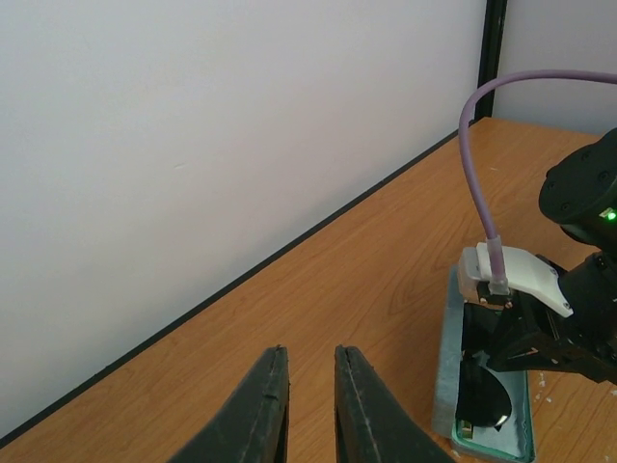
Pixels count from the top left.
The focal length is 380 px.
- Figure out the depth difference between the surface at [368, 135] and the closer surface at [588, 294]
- about 38.3 centimeters
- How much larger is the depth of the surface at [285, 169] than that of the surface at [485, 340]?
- about 19.6 centimeters
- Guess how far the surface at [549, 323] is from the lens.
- about 29.8 centimeters
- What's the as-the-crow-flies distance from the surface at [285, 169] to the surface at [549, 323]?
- about 38.5 centimeters
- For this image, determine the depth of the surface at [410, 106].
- about 71.1 centimeters
